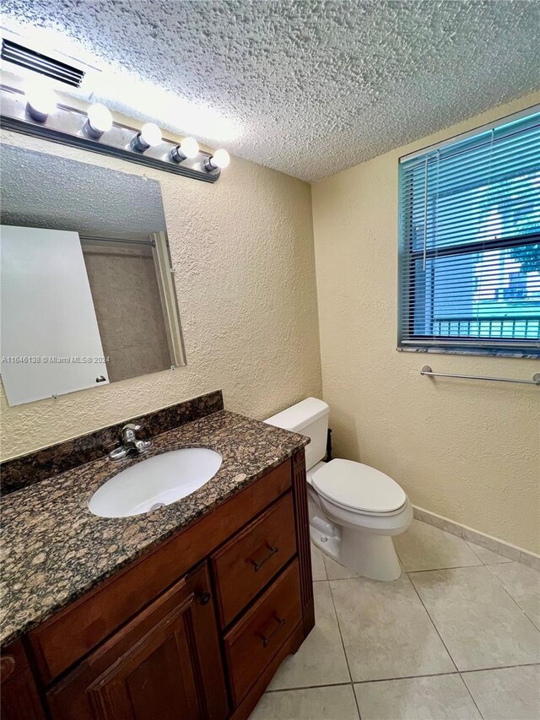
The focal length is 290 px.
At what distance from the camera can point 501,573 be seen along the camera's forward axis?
4.68 ft

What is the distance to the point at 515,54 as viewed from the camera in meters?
0.93

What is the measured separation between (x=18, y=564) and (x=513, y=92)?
2131 millimetres

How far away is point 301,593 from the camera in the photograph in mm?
1154

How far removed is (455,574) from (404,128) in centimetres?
211

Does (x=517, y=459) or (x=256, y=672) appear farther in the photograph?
(x=517, y=459)

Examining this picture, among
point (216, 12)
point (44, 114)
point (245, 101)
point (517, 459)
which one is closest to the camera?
point (216, 12)

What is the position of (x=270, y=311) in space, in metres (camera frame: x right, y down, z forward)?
(0.00, -0.27, 1.64)

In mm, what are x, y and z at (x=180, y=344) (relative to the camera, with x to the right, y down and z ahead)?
(-388, -66, 1276)

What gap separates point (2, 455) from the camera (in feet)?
2.93

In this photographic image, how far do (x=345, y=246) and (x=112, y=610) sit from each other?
1815 millimetres

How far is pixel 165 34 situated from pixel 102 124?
1.07 ft

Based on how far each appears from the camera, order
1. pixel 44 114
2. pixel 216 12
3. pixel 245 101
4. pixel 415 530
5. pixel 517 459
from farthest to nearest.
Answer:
pixel 415 530 > pixel 517 459 > pixel 245 101 > pixel 44 114 > pixel 216 12

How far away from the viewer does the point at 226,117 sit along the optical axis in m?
1.14

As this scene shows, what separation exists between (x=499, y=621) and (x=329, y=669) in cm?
75

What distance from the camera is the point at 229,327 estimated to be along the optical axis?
1450 mm

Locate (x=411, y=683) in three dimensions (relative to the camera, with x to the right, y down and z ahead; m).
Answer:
(0.51, 1.16, 1.05)

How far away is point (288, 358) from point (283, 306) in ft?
1.02

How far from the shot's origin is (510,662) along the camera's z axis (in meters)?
1.09

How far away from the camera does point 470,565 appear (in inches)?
58.4

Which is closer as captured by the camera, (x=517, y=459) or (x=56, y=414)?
(x=56, y=414)

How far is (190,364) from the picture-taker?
4.33ft
